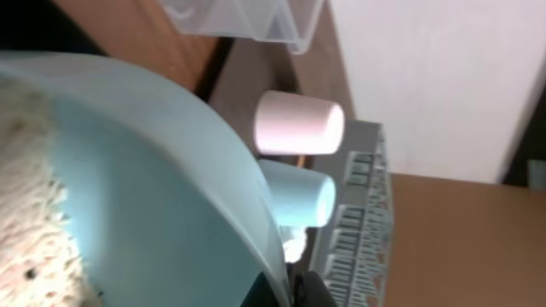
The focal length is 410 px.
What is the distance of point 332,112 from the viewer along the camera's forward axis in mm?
437

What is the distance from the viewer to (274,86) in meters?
0.493

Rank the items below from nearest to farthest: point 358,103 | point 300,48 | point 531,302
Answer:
1. point 300,48
2. point 358,103
3. point 531,302

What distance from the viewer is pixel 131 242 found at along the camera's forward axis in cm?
14.8

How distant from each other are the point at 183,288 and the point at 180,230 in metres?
0.022

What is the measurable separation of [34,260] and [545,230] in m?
1.221

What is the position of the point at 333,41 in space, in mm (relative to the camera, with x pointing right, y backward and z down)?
(108, -726, -200)

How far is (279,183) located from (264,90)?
0.110 m

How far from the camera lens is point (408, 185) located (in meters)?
1.210

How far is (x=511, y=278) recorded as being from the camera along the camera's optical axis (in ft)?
3.377

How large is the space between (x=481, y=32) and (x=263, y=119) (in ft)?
1.449

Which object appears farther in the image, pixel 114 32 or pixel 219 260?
pixel 114 32

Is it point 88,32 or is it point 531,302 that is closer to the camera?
point 88,32

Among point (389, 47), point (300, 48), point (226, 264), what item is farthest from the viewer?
point (389, 47)

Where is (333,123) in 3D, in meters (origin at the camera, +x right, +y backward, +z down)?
(0.066, -0.444, -0.032)

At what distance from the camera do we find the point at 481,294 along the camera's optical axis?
3.383 feet

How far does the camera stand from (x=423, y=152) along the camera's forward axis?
1.070 metres

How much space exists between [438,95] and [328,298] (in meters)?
0.840

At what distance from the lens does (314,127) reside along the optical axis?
1.428 feet

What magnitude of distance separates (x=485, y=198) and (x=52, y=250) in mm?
1200

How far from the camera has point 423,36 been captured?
69.6cm

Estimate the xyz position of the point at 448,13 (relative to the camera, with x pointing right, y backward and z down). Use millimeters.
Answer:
(280, -639, -223)

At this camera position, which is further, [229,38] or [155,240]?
[229,38]
